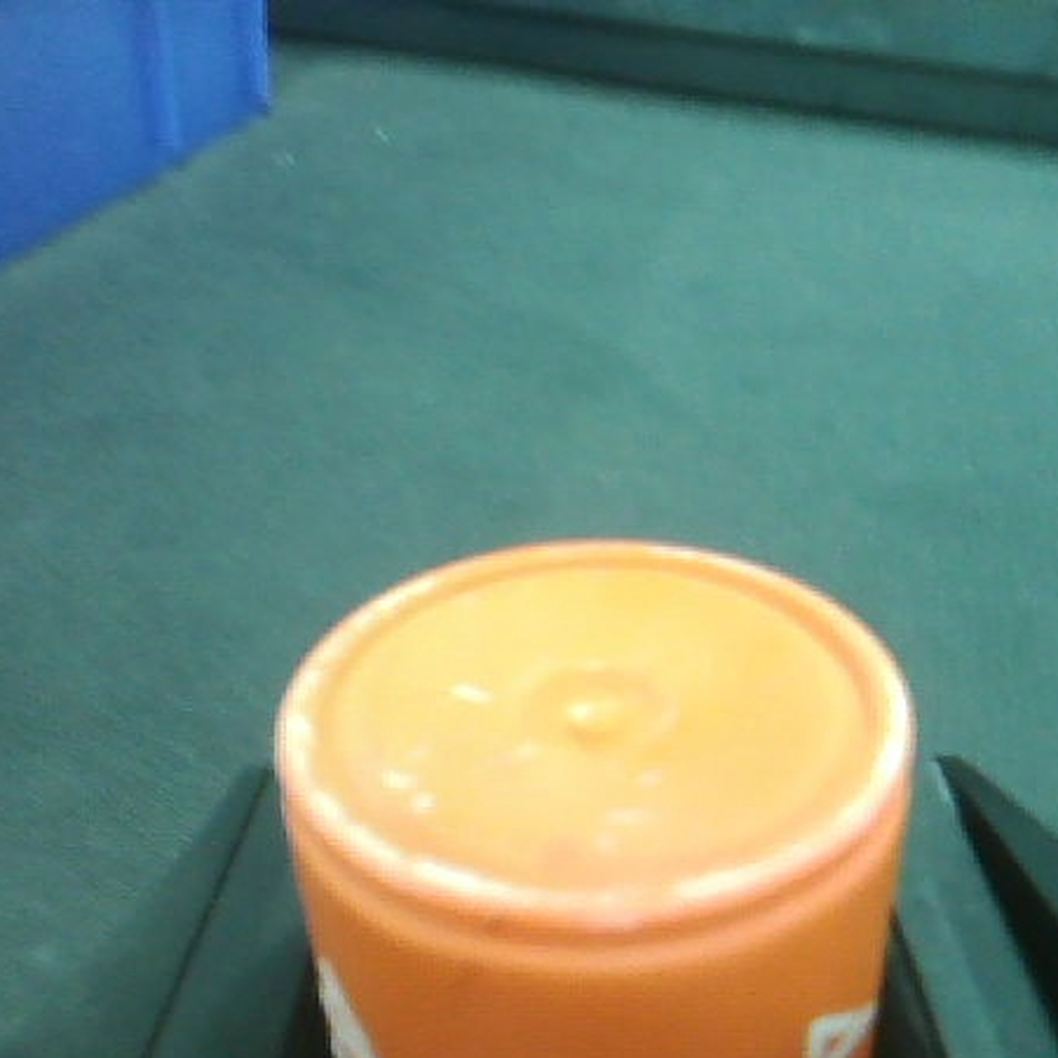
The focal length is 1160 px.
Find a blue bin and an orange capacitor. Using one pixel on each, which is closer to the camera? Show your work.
Blue bin: at (1, 141), depth ≈ 48.8 cm
Orange capacitor: at (592, 831), depth ≈ 7.1 cm
Depths: 7.1 < 48.8
Answer: orange capacitor
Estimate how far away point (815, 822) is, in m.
0.072
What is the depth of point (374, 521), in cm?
38.0
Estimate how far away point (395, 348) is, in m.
0.477
